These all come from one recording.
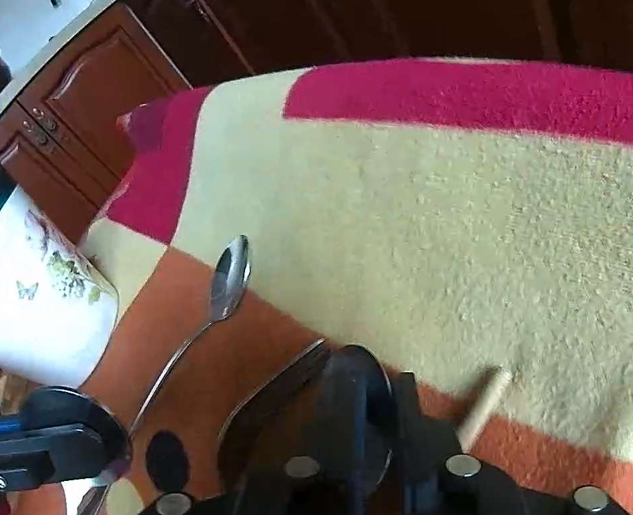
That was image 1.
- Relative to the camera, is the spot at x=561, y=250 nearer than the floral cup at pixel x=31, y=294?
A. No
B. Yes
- B
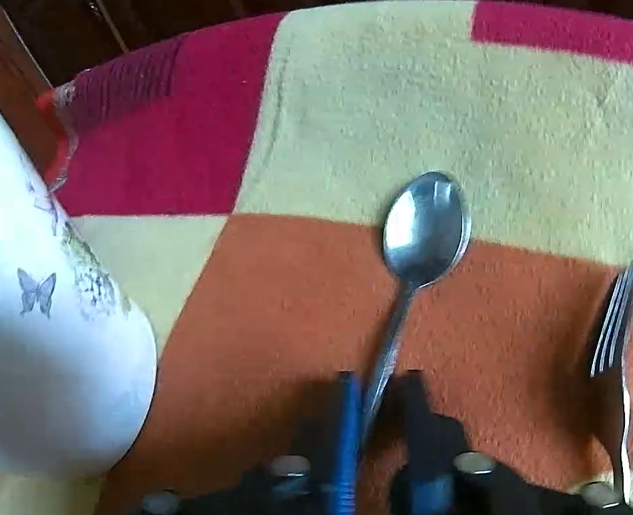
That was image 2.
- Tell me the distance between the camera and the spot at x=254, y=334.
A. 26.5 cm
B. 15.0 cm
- B
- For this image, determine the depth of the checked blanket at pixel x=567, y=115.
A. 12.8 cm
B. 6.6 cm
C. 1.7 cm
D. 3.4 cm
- A
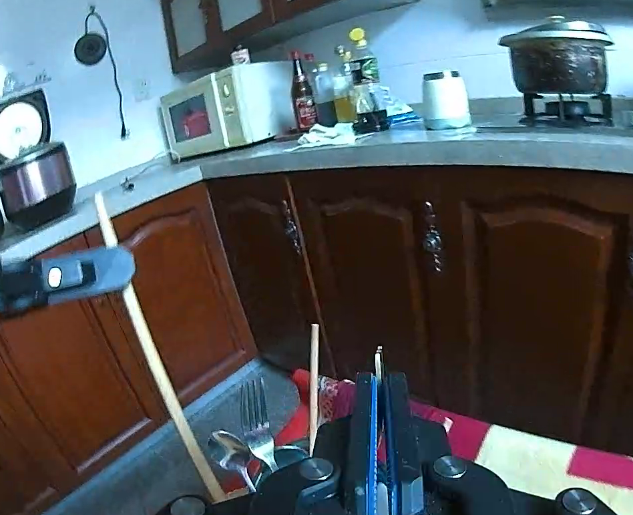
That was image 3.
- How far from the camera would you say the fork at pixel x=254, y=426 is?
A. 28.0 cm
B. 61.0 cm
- A
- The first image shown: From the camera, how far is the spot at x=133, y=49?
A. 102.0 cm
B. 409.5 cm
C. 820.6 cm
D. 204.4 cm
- A
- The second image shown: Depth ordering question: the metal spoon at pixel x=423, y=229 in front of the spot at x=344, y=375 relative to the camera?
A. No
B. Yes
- A
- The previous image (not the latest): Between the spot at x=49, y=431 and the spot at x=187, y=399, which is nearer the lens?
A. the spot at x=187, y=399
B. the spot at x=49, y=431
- B
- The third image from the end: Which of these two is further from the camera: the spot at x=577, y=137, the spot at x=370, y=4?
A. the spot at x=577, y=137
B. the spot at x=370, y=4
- B
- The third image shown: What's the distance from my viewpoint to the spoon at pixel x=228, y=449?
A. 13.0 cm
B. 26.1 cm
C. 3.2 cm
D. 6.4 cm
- B
